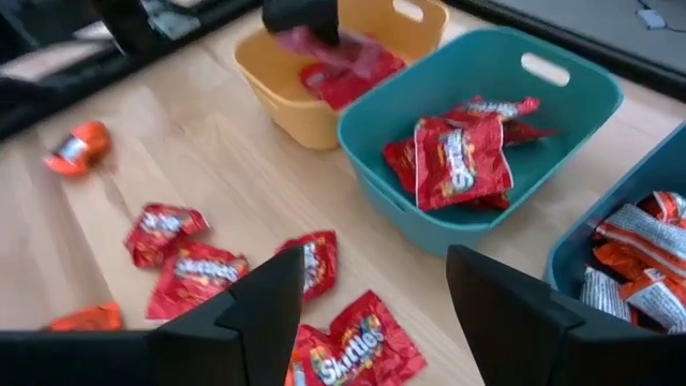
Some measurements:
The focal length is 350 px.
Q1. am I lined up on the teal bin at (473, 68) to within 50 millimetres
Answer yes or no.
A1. no

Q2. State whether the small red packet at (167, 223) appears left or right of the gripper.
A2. left

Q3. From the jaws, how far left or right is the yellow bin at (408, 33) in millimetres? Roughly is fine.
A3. 63 millimetres to the right

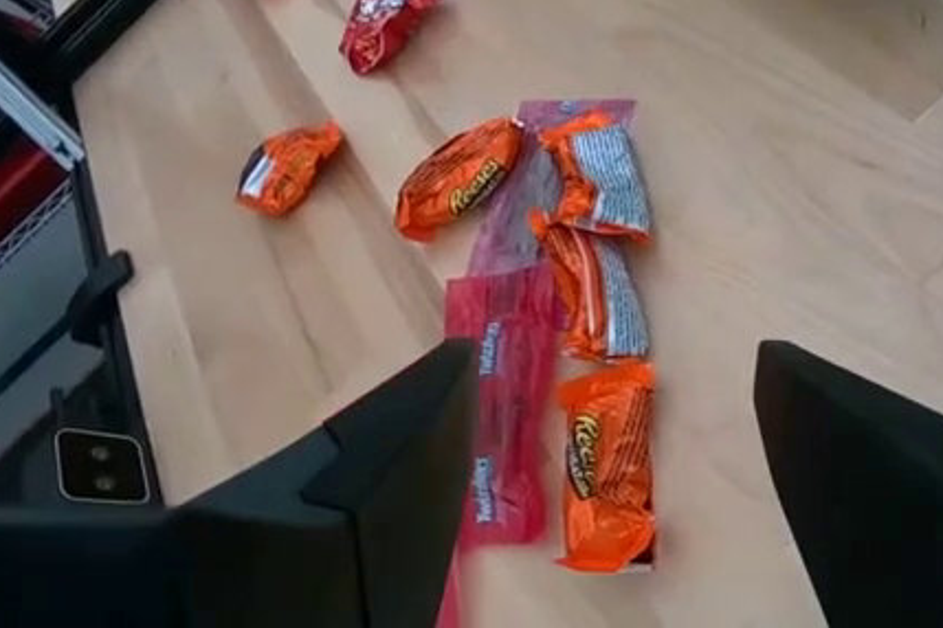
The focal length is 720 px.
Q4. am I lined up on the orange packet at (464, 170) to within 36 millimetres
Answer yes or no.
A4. no

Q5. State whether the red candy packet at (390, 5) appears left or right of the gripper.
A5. left

